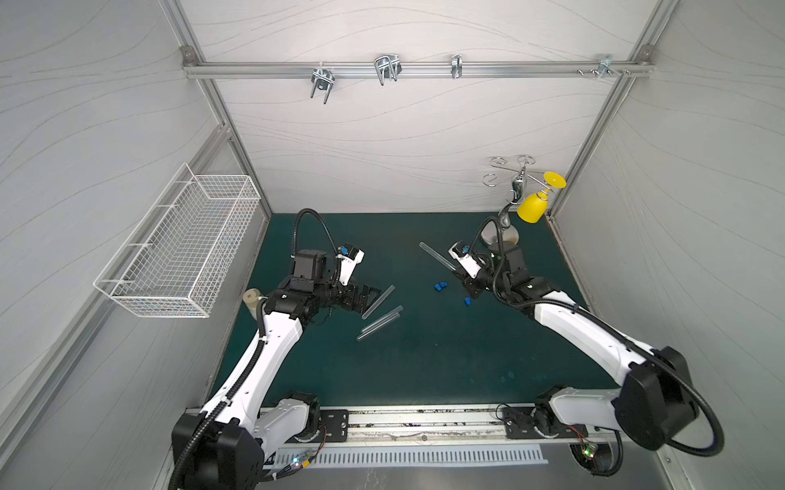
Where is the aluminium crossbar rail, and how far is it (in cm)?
(570, 69), 83.0 cm
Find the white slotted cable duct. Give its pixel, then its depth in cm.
(431, 456), 71.4 cm
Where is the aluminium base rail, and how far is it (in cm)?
(368, 426), 76.0 cm
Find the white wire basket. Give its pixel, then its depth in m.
(188, 242), 0.727 m
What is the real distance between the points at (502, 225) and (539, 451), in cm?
68.1
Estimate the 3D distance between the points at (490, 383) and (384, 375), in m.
0.292
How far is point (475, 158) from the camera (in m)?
1.054
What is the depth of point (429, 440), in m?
0.736
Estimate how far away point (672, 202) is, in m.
0.738
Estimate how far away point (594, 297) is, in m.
1.041
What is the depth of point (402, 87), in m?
0.879
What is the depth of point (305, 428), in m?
0.634
